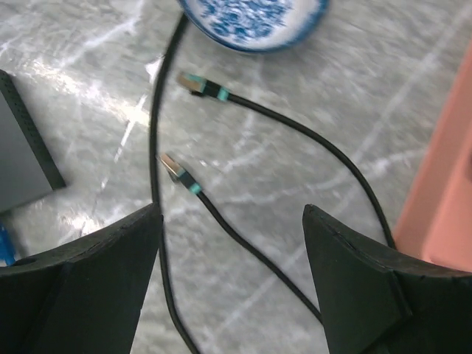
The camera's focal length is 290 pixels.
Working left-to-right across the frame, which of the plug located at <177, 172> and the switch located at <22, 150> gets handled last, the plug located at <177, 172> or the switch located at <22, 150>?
the plug

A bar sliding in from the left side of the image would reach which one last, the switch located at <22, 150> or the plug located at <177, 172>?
the plug

